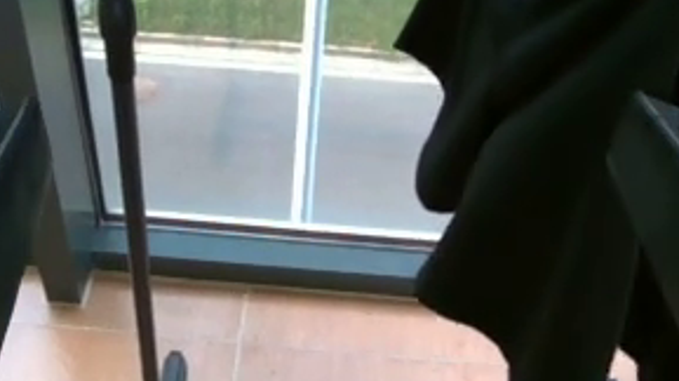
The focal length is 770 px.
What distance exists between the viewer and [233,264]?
1.57 m

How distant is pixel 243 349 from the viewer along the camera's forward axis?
4.844ft

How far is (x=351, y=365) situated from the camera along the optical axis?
57.90 inches

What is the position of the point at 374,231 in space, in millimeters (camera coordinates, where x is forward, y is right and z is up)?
(1631, 70, -84)

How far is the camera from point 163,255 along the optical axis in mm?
1557

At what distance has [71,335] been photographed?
1.46m

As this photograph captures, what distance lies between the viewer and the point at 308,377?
4.739ft

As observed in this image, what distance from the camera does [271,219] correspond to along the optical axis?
162.4 cm

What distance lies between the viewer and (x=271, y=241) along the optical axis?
1618mm

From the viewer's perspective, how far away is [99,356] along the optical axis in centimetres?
143.3
